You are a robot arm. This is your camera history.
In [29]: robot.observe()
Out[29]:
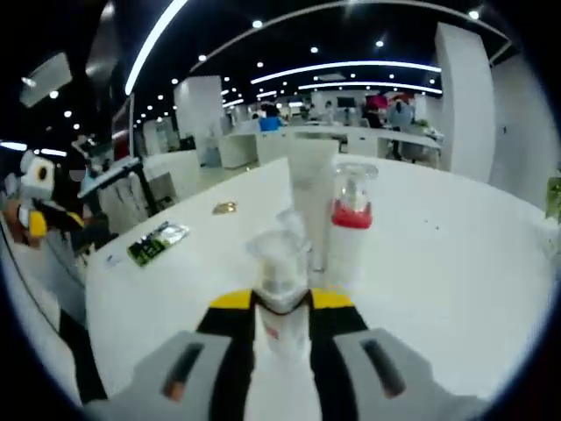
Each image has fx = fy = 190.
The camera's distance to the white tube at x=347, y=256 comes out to 16.0 cm.
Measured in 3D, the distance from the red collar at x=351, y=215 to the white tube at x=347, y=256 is 4.1 cm.
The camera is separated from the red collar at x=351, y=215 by 14.6 cm.
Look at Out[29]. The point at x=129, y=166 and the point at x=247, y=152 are 355.3 cm apart.
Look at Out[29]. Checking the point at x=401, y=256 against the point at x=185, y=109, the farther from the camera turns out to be the point at x=185, y=109.
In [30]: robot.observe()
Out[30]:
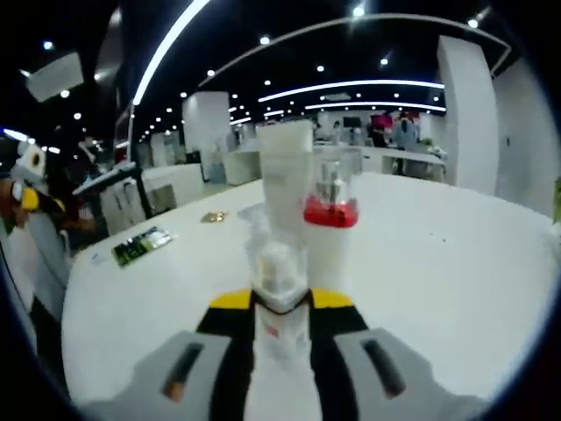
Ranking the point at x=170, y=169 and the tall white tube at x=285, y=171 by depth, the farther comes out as the point at x=170, y=169.
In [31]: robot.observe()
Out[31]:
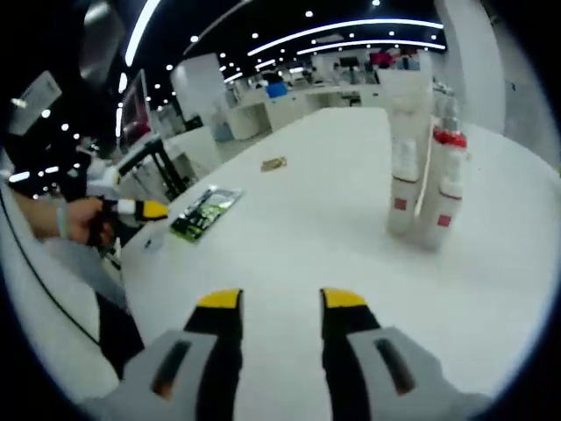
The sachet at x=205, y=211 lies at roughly 36.1 cm from the camera.
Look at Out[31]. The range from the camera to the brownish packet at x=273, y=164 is 46.0 cm.
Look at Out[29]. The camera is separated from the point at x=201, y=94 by 367.1 cm.
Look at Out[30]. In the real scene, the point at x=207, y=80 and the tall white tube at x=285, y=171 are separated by 480.5 cm, point to point.
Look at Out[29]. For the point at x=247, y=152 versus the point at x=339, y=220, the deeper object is the point at x=247, y=152.
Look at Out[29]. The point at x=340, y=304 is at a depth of 8.6 cm.
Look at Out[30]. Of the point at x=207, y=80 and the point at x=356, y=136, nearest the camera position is the point at x=207, y=80.
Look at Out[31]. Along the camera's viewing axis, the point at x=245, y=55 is 415.4 cm out.
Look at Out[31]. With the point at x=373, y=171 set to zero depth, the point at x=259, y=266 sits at -10.0 cm.
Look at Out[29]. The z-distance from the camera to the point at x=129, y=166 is 45.0 cm.
